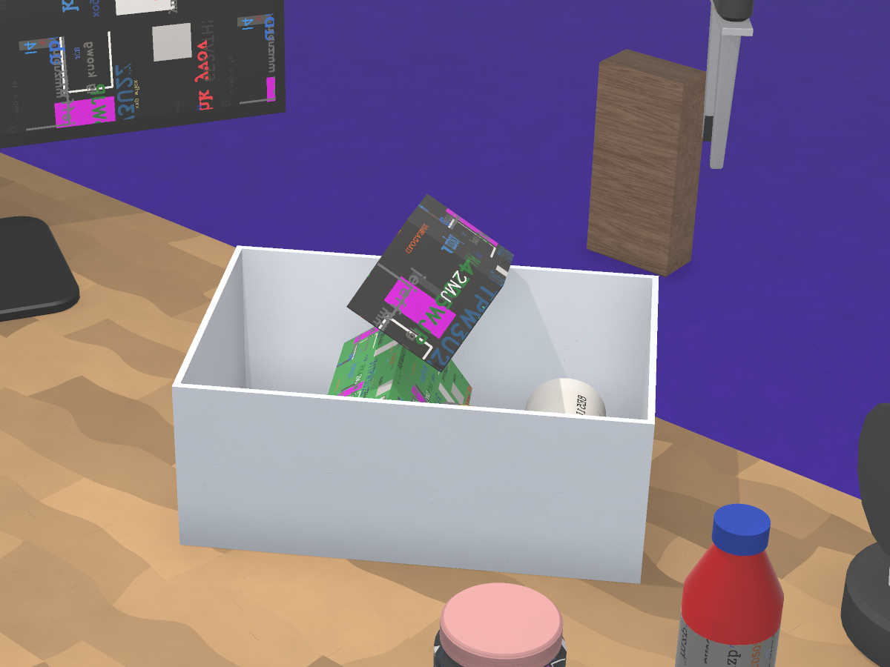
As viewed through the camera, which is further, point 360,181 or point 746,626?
point 360,181

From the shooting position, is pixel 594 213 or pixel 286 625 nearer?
pixel 286 625

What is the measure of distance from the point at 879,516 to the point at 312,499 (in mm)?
353

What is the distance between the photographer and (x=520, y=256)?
3343 millimetres

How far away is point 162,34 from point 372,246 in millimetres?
1832

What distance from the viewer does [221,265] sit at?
160.7cm

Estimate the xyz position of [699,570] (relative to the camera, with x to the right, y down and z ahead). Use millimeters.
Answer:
(137, 128, 1036)

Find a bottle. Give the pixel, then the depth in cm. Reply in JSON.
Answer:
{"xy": [732, 596], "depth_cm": 102.2}

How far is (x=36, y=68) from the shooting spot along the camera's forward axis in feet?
4.957

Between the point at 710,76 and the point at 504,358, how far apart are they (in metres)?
0.316

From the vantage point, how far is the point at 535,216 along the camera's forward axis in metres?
3.489

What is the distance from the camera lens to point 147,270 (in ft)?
5.235

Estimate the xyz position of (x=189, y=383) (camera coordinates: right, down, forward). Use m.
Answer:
(-0.163, 0.032, 1.228)

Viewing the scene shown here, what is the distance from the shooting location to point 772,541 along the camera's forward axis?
1.276 meters

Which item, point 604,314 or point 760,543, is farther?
point 604,314

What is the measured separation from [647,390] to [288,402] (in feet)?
0.769

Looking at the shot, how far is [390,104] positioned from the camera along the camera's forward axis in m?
3.935

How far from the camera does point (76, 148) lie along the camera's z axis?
3702 millimetres
